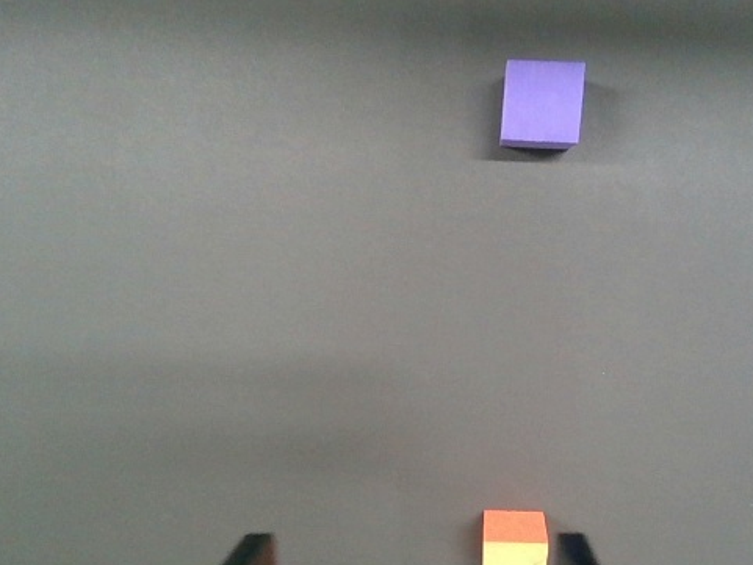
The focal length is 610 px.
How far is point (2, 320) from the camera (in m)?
0.613
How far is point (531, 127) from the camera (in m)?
0.482
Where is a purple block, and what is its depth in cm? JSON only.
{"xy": [544, 91], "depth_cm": 47.4}
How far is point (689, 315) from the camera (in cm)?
56.1
